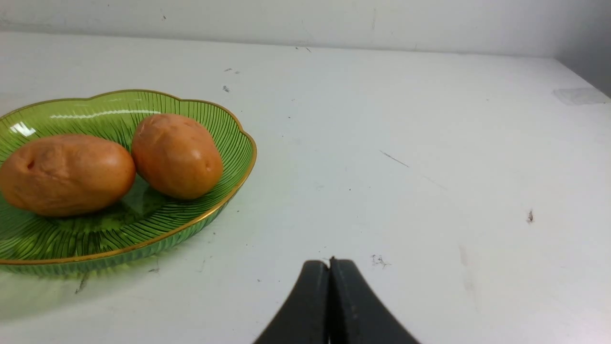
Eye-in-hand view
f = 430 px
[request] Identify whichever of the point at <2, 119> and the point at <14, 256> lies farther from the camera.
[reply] the point at <2, 119>
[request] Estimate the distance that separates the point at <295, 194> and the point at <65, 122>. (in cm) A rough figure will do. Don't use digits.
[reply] twenty-three centimetres
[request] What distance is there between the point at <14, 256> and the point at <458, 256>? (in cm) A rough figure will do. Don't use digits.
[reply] thirty-three centimetres
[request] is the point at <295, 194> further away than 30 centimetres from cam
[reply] yes
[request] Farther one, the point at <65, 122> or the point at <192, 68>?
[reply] the point at <192, 68>
